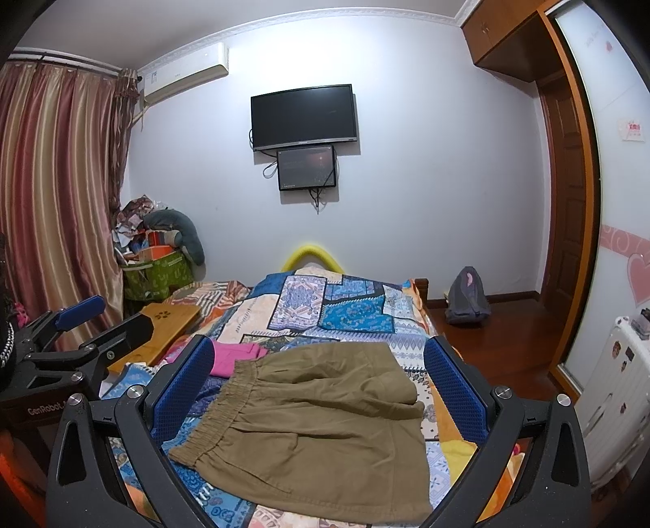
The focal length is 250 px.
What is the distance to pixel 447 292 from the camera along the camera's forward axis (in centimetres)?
182.7

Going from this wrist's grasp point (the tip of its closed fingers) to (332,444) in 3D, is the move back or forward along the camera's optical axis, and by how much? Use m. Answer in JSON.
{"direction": "forward", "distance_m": 0.173}

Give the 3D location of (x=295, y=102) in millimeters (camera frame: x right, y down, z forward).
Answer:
(-155, -1147, 1452)

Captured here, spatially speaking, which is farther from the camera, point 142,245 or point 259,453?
point 142,245

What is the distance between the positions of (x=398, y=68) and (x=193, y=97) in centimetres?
163.8

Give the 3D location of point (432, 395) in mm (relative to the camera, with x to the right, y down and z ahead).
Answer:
(248, 272, 451)

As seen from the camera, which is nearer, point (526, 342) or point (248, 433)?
point (248, 433)

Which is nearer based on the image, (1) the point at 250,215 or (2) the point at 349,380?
(2) the point at 349,380

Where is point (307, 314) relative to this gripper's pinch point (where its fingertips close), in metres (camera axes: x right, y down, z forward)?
(-0.035, 0.117, 0.730)

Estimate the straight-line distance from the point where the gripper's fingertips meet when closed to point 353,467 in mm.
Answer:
272

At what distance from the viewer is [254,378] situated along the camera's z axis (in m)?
0.488

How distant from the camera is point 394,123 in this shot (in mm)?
1492

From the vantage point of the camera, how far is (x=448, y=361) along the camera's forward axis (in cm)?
9.2

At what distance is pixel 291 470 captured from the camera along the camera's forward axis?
0.813ft

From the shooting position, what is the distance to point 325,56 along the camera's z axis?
1.364 m

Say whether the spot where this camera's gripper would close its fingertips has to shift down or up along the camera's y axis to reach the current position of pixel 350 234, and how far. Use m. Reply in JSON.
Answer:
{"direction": "up", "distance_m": 0.286}

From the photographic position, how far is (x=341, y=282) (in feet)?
3.446

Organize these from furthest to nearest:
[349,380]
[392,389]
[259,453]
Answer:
[349,380], [392,389], [259,453]

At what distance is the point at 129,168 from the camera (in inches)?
69.08

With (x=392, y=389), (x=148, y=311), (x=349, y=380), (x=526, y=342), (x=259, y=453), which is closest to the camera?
(x=259, y=453)

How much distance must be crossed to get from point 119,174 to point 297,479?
8.215 feet

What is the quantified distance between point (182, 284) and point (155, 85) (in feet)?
5.917

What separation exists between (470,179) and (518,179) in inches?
20.54

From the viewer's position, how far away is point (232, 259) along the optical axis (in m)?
1.911

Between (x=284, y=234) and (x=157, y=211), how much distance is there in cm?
108.1

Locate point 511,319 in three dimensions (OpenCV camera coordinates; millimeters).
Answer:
(1531, 391, 1526)

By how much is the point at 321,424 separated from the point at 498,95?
2.418 meters
